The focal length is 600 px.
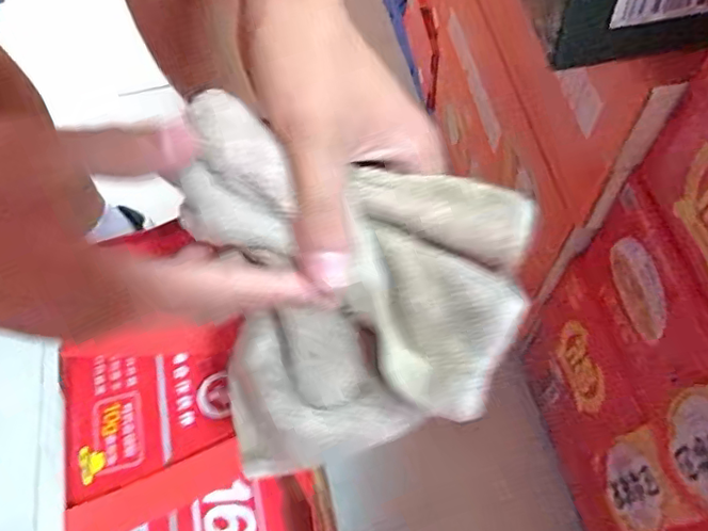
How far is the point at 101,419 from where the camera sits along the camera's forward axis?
1.184 ft

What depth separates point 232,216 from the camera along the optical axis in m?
0.24

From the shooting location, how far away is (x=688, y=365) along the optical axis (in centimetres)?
38.6

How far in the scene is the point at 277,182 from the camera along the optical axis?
0.23 m

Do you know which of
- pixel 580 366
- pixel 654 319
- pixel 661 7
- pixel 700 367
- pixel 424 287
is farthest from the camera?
pixel 580 366

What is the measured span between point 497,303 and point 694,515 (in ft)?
1.00

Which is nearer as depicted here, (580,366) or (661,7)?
(661,7)

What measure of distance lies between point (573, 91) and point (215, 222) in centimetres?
31.3

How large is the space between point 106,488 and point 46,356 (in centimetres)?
56.5

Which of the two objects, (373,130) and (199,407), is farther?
(199,407)

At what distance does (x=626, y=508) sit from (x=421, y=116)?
16.20 inches

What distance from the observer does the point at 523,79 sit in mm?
542

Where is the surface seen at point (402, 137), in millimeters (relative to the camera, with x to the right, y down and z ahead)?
(20, -53, 248)

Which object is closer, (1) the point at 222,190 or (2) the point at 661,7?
(1) the point at 222,190

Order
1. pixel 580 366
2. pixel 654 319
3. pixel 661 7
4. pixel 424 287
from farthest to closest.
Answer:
pixel 580 366 → pixel 654 319 → pixel 661 7 → pixel 424 287

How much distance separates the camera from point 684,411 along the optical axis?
0.40 m

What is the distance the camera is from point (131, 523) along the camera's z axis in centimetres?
33.3

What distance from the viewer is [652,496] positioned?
461 mm

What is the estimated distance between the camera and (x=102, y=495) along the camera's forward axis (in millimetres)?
340

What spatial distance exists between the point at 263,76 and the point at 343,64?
0.03m

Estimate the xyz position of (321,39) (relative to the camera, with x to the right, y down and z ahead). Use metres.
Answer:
(-0.013, -0.089, 0.235)

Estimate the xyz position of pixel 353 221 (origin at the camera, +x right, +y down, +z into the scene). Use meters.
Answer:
(0.000, -0.017, 0.231)

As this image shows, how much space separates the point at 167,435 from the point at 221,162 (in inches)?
7.61
